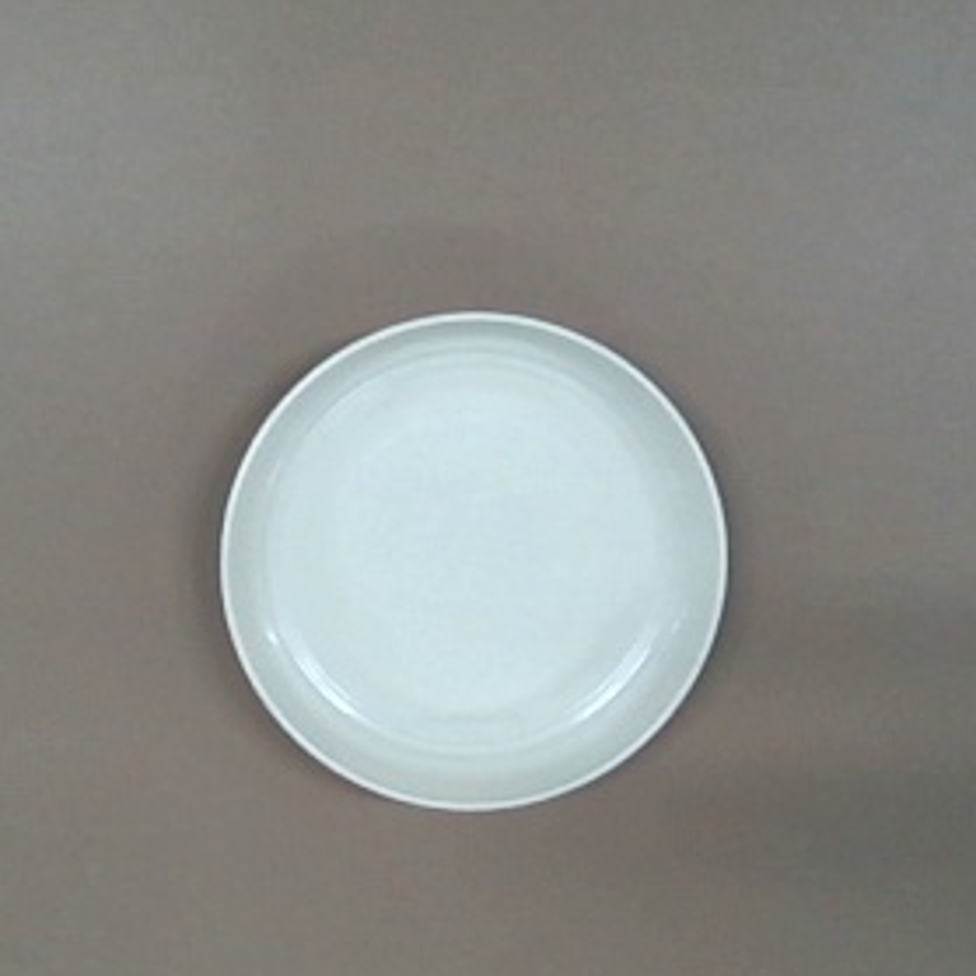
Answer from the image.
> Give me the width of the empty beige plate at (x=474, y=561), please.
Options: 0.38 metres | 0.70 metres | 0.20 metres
0.20 metres
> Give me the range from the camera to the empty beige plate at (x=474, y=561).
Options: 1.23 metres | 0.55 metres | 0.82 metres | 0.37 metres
0.55 metres
